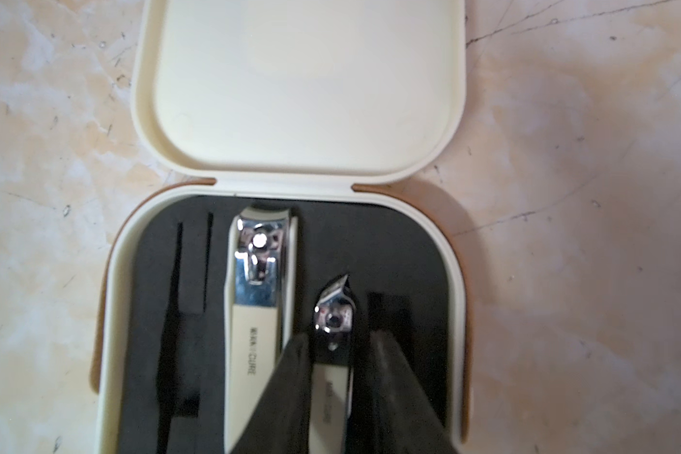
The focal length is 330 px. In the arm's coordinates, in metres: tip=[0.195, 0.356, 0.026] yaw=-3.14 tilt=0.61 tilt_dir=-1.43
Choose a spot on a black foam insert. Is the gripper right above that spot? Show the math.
Black foam insert: at (396, 244)
Going straight down, the gripper lands at: (336, 356)
Offset right in the picture ≈ 0.019 m
Offset up in the picture ≈ 0.032 m
Picture right, in the arm's axes = (cos(yaw), sin(yaw)) = (cos(-3.14), sin(-3.14)) = (-1.000, -0.002)
Picture up, in the arm's axes = (-sin(yaw), cos(yaw)) = (0.002, -1.000)
Move = offset right × picture right + offset up × picture up = 0.019 × (-1.000, -0.002) + 0.032 × (0.002, -1.000) = (-0.019, -0.032) m
Goal = tip + move = (0.195, 0.356) + (-0.019, -0.032) = (0.176, 0.324) m
Length of the move = √((-0.019)² + (-0.032)²) = 0.037 m
Lined up (within 0.02 m)? 0.037 ≥ 0.02, so no
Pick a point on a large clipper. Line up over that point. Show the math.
Large clipper: at (259, 295)
Going straight down, the gripper lands at: (336, 356)
Offset right in the picture ≈ -0.026 m
Offset up in the picture ≈ 0.017 m
Picture right, in the arm's axes = (cos(yaw), sin(yaw)) = (cos(-3.14), sin(-3.14)) = (-1.000, -0.002)
Picture up, in the arm's axes = (-sin(yaw), cos(yaw)) = (0.002, -1.000)
Move = offset right × picture right + offset up × picture up = -0.026 × (-1.000, -0.002) + 0.017 × (0.002, -1.000) = (0.026, -0.017) m
Goal = tip + move = (0.195, 0.356) + (0.026, -0.017) = (0.221, 0.339) m
Length of the move = √(0.026² + (-0.017)²) = 0.031 m
Lined up before moving (within 0.02 m)? 0.031 ≥ 0.02, so no
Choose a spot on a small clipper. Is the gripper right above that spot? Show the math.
Small clipper: at (334, 316)
Going straight down, the gripper lands at: (336, 356)
Offset right in the picture ≈ -0.001 m
Offset up in the picture ≈ 0.011 m
Picture right, in the arm's axes = (cos(yaw), sin(yaw)) = (cos(-3.14), sin(-3.14)) = (-1.000, -0.002)
Picture up, in the arm's axes = (-sin(yaw), cos(yaw)) = (0.002, -1.000)
Move = offset right × picture right + offset up × picture up = -0.001 × (-1.000, -0.002) + 0.011 × (0.002, -1.000) = (0.001, -0.011) m
Goal = tip + move = (0.195, 0.356) + (0.001, -0.011) = (0.196, 0.345) m
Length of the move = √(0.001² + (-0.011)²) = 0.011 m
Lined up (within 0.02 m)? 0.011 < 0.02, so yes
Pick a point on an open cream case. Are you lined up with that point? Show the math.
Open cream case: at (455, 295)
Going straight down, the gripper lands at: (336, 356)
Offset right in the picture ≈ 0.037 m
Offset up in the picture ≈ 0.017 m
Picture right, in the arm's axes = (cos(yaw), sin(yaw)) = (cos(-3.14), sin(-3.14)) = (-1.000, -0.002)
Picture up, in the arm's axes = (-sin(yaw), cos(yaw)) = (0.002, -1.000)
Move = offset right × picture right + offset up × picture up = 0.037 × (-1.000, -0.002) + 0.017 × (0.002, -1.000) = (-0.037, -0.017) m
Goal = tip + move = (0.195, 0.356) + (-0.037, -0.017) = (0.158, 0.339) m
Length of the move = √((-0.037)² + (-0.017)²) = 0.041 m
Lined up (within 0.02 m)? 0.041 ≥ 0.02, so no
